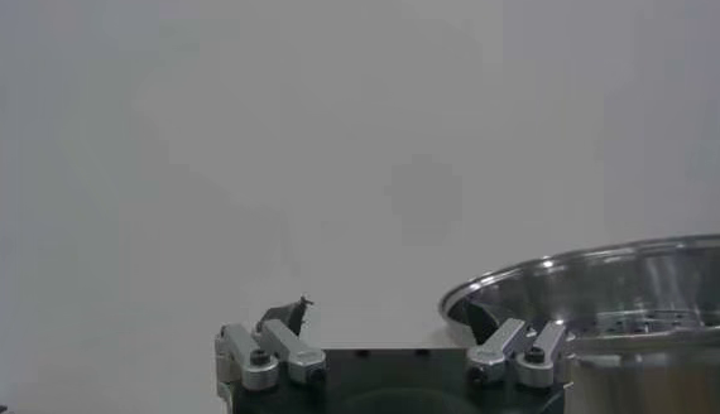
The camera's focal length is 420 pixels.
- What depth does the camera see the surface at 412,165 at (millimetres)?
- 625 mm
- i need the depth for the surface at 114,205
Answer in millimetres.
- 579 mm
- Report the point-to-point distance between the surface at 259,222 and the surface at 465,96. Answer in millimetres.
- 361 mm
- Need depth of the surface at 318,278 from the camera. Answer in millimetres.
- 618 mm
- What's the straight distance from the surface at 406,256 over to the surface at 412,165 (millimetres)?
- 137 mm
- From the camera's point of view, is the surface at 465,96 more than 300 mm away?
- Yes
